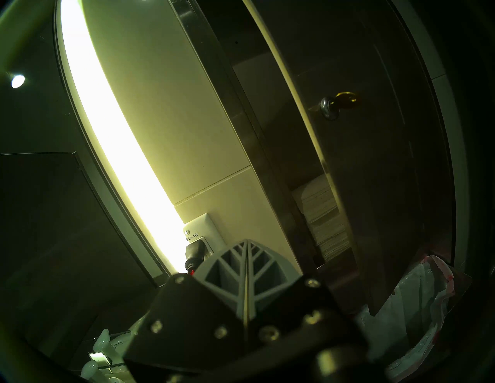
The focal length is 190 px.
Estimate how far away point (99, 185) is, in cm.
18.2
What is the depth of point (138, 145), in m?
0.235
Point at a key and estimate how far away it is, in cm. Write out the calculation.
Location: (346, 98)
Edges: (322, 113), (353, 93)
Size in pixels = √((353 − 322)² + (113 − 93)²) = 37 px
True size ≈ 2.9 cm
Depth = focal length × true size ÷ size in pixels = 190 × 2.9 ÷ 37 = 14.9 cm
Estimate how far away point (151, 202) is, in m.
0.247
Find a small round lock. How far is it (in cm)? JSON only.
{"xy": [327, 106], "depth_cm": 15.3}
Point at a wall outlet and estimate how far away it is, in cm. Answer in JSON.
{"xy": [203, 235], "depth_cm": 26.3}
